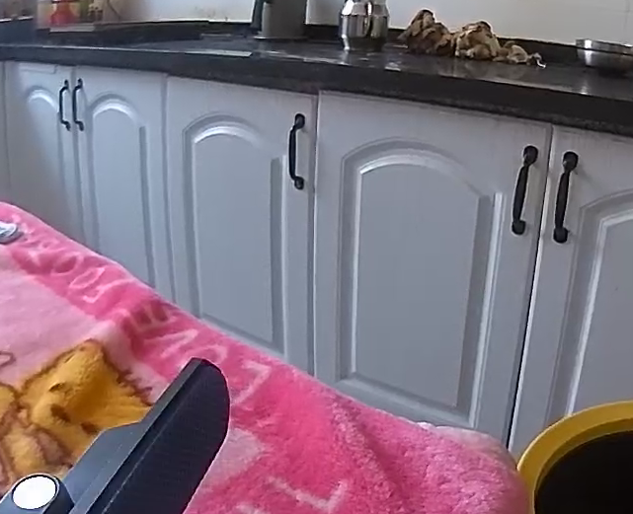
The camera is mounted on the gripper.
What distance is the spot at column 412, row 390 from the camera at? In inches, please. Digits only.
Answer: 41.2
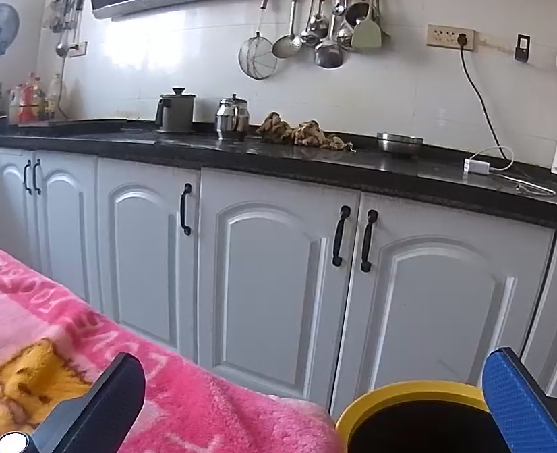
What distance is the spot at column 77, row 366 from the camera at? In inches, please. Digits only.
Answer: 15.6
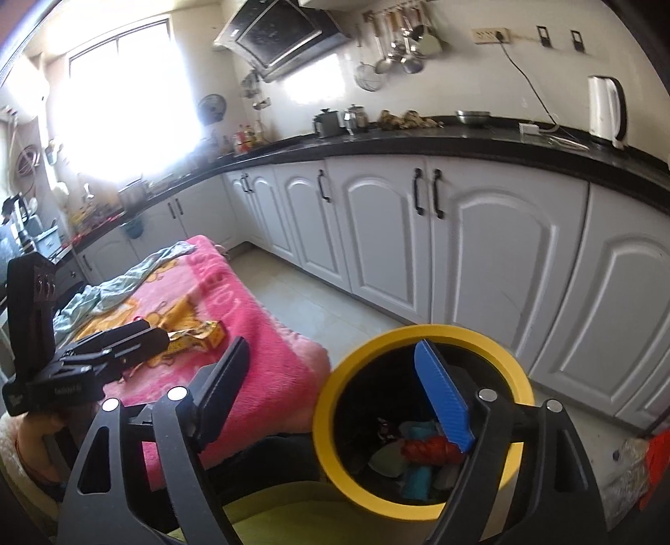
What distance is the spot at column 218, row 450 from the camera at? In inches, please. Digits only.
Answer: 8.5
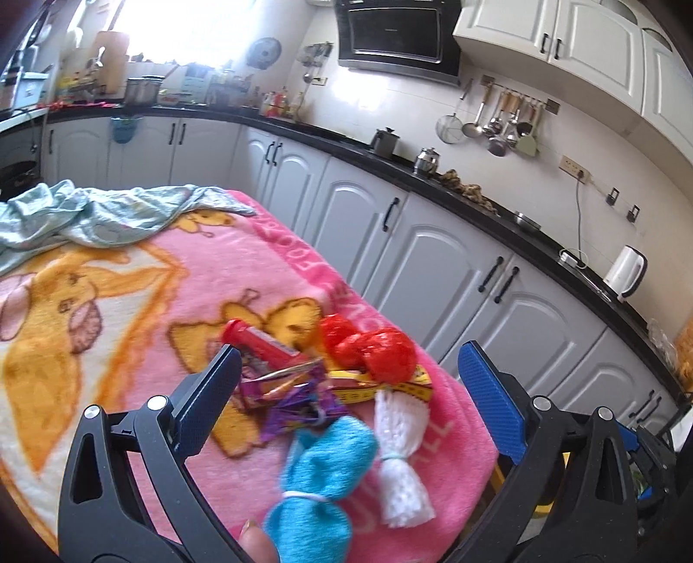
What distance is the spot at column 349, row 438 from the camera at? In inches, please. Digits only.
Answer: 6.8
